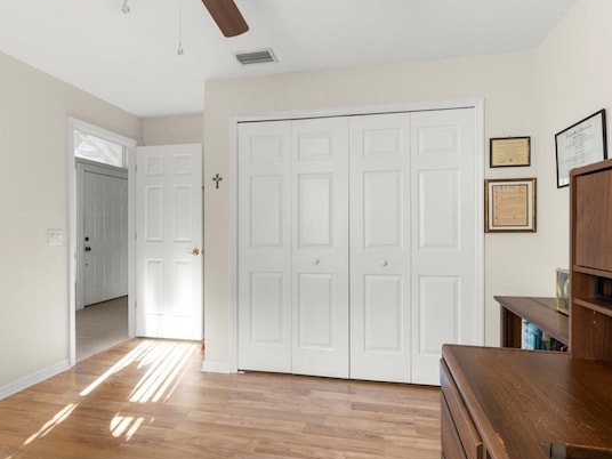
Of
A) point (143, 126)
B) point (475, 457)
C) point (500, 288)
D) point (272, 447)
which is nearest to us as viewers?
point (475, 457)

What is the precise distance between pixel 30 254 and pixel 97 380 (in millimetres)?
1120

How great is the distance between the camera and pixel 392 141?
105 inches

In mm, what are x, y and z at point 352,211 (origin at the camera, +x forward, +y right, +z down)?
(2742, 366, -141)

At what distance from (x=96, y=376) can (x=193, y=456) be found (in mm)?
1509

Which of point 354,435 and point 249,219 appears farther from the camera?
point 249,219

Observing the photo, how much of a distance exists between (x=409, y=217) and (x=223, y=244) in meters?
1.53

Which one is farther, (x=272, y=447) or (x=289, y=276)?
(x=289, y=276)

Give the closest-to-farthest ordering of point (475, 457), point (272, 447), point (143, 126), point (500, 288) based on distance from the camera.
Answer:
point (475, 457), point (272, 447), point (500, 288), point (143, 126)

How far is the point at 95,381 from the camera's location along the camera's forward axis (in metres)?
2.77

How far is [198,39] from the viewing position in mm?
2327

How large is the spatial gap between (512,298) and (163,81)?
3.16 meters

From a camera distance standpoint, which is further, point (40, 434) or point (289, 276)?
point (289, 276)

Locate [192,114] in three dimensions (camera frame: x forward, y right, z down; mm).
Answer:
(3930, -1277, -1296)

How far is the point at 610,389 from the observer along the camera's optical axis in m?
0.93

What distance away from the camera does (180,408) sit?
7.75 ft

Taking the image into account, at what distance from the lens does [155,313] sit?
383 cm

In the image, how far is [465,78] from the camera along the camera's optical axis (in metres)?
2.56

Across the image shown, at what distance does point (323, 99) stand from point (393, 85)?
0.55m

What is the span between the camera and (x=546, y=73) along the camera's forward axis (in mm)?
2275

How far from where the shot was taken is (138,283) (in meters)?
3.86

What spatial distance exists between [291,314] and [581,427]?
88.1 inches

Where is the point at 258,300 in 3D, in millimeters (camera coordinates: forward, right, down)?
(2920, -393, 593)
